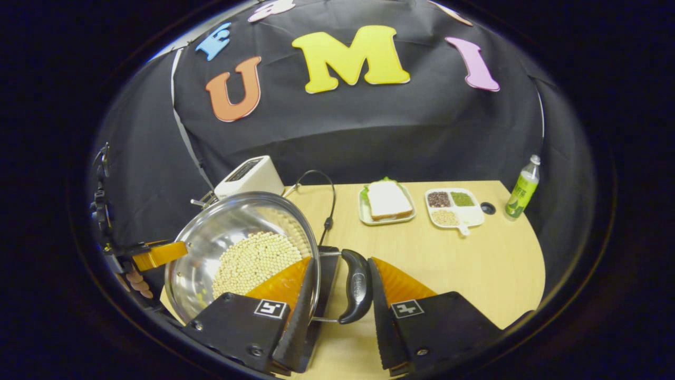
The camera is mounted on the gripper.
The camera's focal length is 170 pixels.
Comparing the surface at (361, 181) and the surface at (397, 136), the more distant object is the surface at (361, 181).
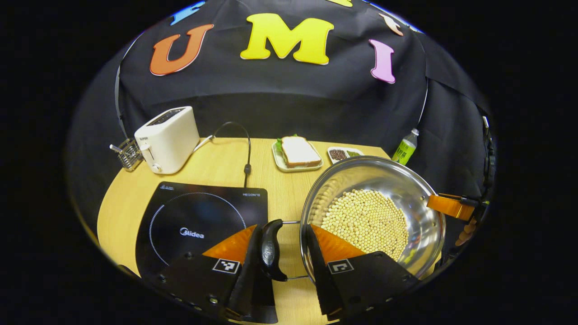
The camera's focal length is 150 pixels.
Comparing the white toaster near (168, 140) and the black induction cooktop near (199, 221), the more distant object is the white toaster.
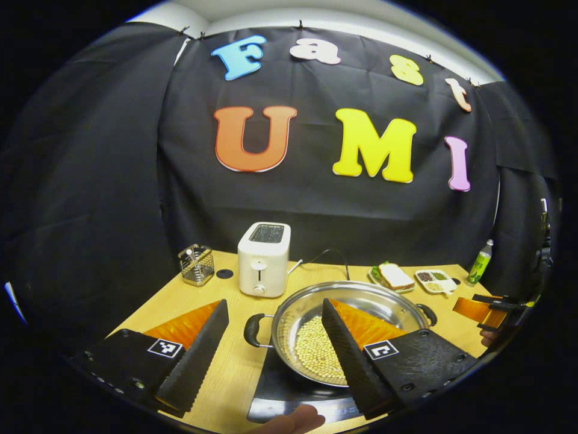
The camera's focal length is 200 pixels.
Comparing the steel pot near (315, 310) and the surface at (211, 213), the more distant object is the surface at (211, 213).
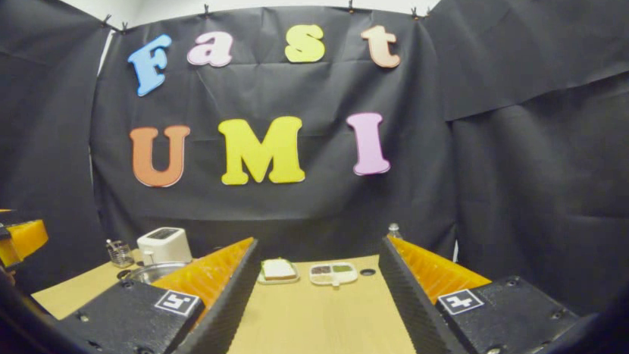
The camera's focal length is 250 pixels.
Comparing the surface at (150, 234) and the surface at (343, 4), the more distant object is the surface at (343, 4).
